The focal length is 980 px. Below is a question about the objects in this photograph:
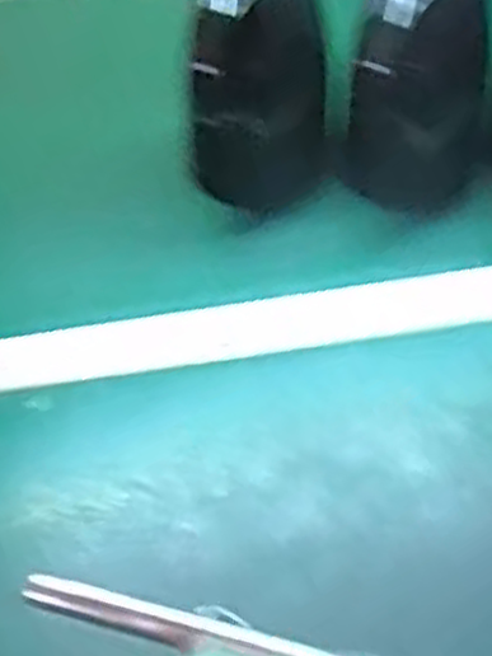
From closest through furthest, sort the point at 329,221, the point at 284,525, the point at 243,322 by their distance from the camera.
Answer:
the point at 284,525 → the point at 243,322 → the point at 329,221

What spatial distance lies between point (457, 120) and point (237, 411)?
0.343 m

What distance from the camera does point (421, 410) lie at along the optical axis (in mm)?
671

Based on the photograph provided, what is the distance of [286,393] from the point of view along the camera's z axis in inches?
27.00

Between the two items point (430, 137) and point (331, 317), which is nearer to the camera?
point (331, 317)

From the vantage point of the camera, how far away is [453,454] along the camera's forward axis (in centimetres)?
64.7

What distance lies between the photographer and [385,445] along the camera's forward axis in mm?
652

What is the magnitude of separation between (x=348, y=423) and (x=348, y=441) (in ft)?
0.044

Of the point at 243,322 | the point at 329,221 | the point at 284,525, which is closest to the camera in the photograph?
the point at 284,525

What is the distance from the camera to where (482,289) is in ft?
2.435

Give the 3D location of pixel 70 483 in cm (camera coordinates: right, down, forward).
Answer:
(-11.3, 10.0, 65.0)

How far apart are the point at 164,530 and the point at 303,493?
9.1 cm

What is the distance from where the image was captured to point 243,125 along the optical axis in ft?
2.811

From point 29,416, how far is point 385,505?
0.830 feet

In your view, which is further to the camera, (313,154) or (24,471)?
(313,154)

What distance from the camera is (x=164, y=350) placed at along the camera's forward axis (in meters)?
0.718

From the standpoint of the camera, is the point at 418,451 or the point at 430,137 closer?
the point at 418,451

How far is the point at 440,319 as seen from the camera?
733 millimetres

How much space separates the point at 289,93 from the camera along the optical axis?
861 mm

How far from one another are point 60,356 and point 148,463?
11.4 cm

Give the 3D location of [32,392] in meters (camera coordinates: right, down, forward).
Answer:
(-0.150, 0.045, 0.706)

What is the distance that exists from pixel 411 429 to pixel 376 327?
0.097 metres

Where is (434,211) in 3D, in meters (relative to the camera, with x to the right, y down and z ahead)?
(0.157, -0.097, 0.801)
